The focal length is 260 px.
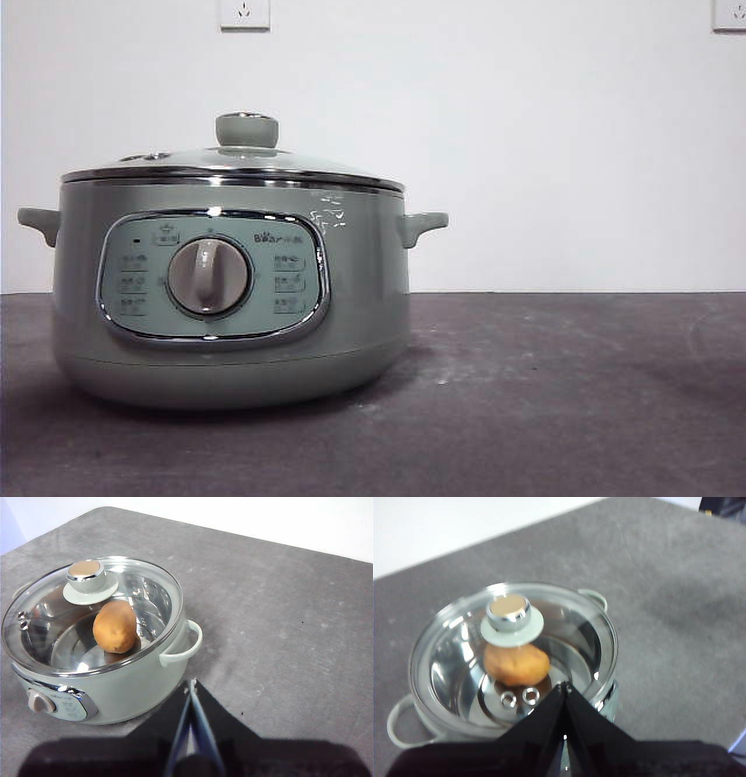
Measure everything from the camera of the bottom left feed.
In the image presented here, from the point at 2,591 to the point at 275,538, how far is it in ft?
2.34

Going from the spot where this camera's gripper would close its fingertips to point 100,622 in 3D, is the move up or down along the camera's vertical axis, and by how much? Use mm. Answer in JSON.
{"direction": "up", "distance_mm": 47}

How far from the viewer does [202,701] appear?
10.4 centimetres

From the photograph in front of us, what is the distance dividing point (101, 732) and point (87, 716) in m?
0.07

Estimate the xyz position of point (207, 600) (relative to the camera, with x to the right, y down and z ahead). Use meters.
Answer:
(0.036, -0.078, 0.575)

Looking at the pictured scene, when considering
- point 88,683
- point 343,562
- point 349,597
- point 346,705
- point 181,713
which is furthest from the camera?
point 343,562

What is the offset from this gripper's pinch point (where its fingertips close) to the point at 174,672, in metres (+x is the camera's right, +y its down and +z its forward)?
(-0.023, 0.025, 0.239)

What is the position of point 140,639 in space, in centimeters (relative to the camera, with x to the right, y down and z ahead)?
(-8.7, 0.7, 45.1)

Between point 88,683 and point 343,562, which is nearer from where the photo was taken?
point 88,683

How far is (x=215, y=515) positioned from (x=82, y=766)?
2.722 ft

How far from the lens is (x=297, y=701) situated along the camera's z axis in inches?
15.84

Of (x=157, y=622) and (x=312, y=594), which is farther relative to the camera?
(x=312, y=594)

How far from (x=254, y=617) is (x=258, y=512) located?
35.3cm

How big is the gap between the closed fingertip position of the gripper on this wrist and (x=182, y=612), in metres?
0.23

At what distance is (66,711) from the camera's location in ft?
1.05

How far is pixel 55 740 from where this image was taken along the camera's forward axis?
0.37m

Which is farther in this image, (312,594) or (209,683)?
(312,594)

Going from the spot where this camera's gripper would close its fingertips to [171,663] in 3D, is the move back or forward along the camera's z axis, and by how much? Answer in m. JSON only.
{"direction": "forward", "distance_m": 0.219}

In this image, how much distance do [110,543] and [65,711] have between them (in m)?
0.58

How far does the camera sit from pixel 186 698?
10.8cm

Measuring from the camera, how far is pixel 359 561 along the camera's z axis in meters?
0.66

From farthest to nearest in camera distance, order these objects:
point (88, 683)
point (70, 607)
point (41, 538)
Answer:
1. point (41, 538)
2. point (70, 607)
3. point (88, 683)

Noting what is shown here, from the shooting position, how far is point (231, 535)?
77.5cm

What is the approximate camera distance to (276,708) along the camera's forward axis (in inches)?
15.58

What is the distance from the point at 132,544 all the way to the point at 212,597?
0.33 m

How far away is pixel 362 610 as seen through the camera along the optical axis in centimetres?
53.3

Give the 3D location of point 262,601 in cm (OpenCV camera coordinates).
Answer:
(15.4, -7.6, 56.6)
